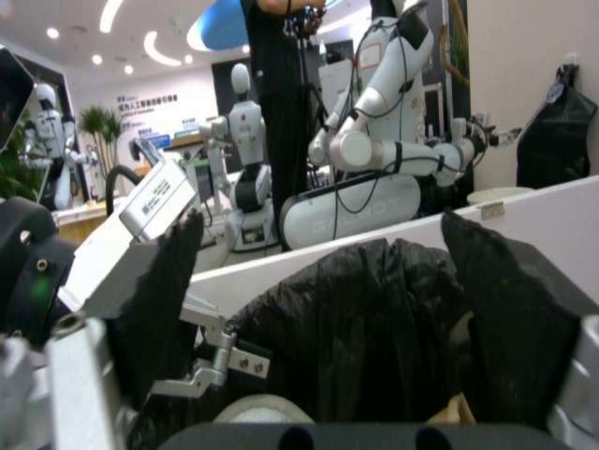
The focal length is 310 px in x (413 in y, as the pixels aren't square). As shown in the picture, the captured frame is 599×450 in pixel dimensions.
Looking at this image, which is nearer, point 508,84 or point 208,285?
point 208,285

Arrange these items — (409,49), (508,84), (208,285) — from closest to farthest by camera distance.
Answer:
(208,285), (409,49), (508,84)

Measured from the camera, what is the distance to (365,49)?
1100mm

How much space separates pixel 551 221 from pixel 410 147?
48.9 cm

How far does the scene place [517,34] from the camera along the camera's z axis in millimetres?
1408

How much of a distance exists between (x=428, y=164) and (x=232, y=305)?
773 mm

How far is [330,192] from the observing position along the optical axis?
1.086 m

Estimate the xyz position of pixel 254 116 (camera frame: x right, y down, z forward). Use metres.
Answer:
(-0.378, -0.653, 2.480)

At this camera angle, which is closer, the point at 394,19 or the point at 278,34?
the point at 394,19

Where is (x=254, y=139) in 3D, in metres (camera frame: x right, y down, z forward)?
(-0.388, -0.524, 2.543)

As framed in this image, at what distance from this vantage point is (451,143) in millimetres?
1034

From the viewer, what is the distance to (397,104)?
103.3 cm

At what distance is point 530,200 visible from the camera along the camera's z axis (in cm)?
55.3

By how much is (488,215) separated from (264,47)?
1568mm

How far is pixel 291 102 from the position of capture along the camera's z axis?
1826 mm

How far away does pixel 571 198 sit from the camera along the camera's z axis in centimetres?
56.7

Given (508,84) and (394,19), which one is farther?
(508,84)

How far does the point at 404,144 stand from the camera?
1010mm

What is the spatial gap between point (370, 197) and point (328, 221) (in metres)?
0.165

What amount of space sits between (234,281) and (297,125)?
1.439 metres

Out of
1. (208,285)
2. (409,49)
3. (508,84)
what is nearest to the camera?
(208,285)

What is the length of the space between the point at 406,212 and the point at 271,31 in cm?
119.2

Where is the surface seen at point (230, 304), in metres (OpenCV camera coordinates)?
(-0.117, 0.099, 0.501)
